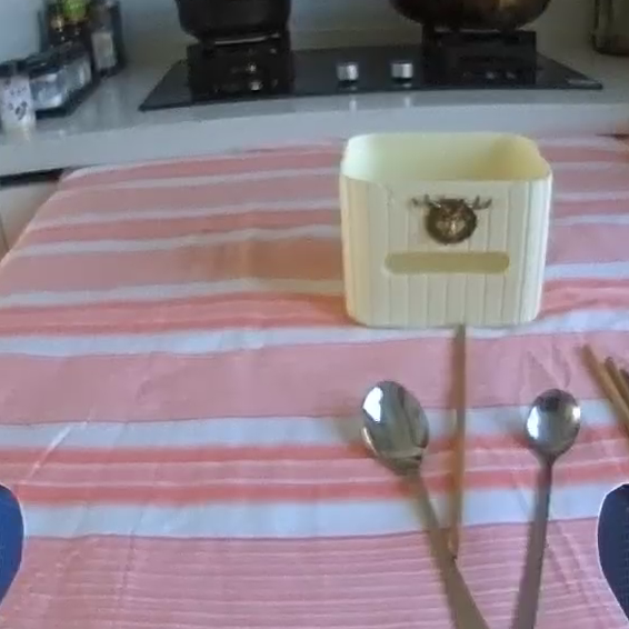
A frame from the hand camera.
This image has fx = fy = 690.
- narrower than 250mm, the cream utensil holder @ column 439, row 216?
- Yes
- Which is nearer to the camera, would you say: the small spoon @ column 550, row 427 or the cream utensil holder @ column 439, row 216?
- The small spoon
